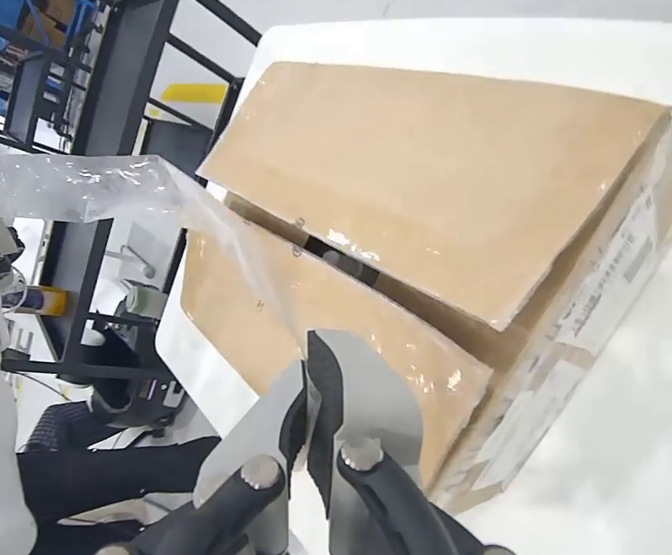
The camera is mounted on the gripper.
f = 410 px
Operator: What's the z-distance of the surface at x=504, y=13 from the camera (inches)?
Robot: 46.9 inches
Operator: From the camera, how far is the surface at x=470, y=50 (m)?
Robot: 0.444 meters
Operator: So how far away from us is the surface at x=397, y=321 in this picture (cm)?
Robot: 21.5 centimeters
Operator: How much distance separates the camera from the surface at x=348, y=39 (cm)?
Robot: 57.7 centimeters
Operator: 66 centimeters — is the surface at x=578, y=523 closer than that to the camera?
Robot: yes
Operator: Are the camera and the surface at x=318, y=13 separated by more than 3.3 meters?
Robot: no
